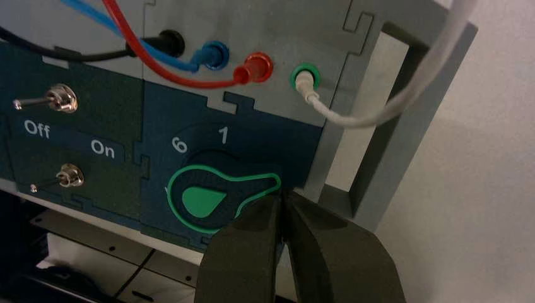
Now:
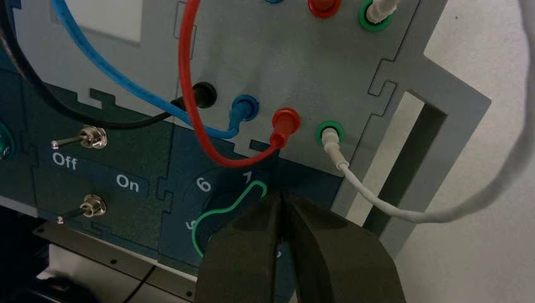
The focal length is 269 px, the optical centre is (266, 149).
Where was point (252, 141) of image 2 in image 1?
[225, 93]
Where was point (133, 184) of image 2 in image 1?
[108, 150]
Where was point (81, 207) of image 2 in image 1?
[57, 177]
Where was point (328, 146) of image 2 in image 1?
[299, 84]
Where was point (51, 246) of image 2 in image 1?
[49, 235]
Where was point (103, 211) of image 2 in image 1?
[80, 181]
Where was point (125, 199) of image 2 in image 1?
[102, 167]
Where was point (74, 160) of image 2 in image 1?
[46, 127]
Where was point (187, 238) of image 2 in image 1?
[165, 203]
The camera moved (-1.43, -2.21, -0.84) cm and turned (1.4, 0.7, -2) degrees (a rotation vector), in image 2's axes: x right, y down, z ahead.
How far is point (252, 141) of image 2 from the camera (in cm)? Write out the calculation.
In image 1: (225, 93)
Lens distortion: small
With the camera's turn undone = (225, 93) rotated by (-1.4, -0.7, 2) degrees = (224, 98)
Disparity in y = 98 - 141 = -43 px
Pixels from centre = 98 - 149 = -51 px
Depth = (focal length * move down - pixels from centre * move ahead) / disparity = (269 * (-2.21) - (-51) * (-0.84)) / (-43) = (-594.49 - 42.84) / (-43) = -637.33 / (-43) = 14.8 cm
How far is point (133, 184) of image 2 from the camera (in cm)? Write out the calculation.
In image 1: (108, 150)
Lens distortion: small
With the camera's turn undone = (108, 150) rotated by (-1.4, -0.7, 2) degrees = (103, 151)
Disparity in y = 151 - 184 = -33 px
Pixels from centre = 151 - 149 = 2 px
Depth = (focal length * move down - pixels from centre * move ahead) / disparity = (269 * (-2.21) - 2 * (-0.84)) / (-33) = (-594.49 - (-1.68)) / (-33) = -592.81 / (-33) = 18.0 cm
